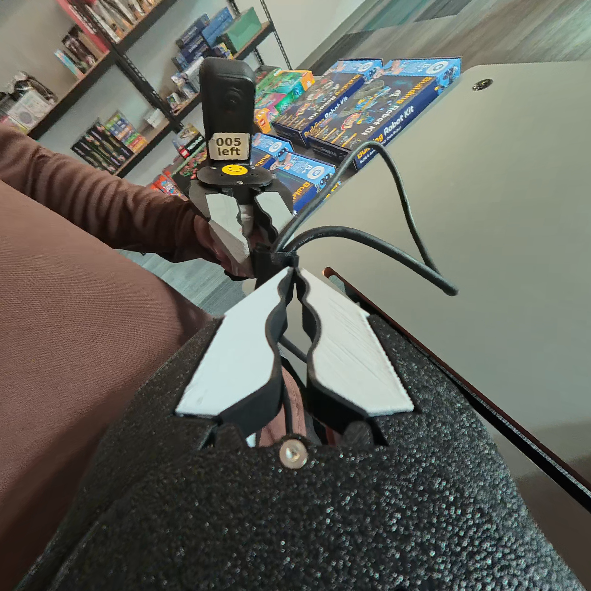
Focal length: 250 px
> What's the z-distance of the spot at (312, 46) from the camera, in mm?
Approximately 2912 millimeters.
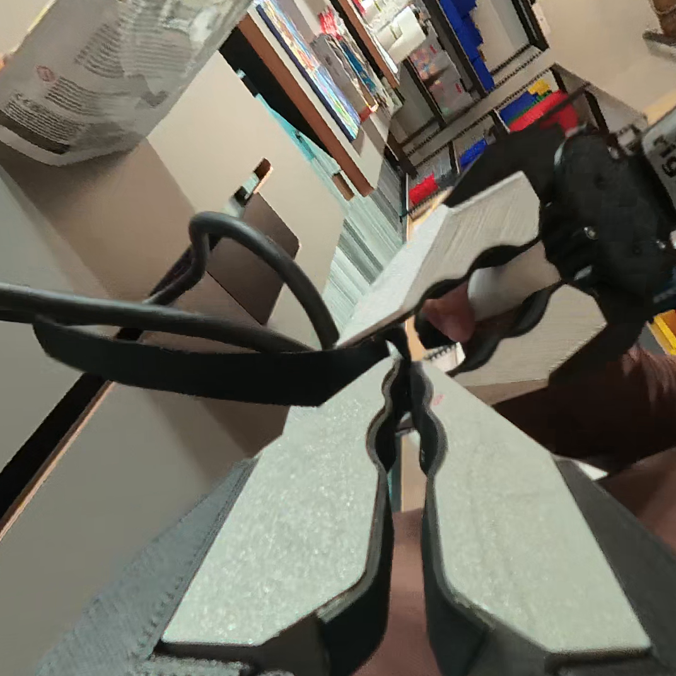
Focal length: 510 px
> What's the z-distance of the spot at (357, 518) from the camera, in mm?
Approximately 79 millimeters.
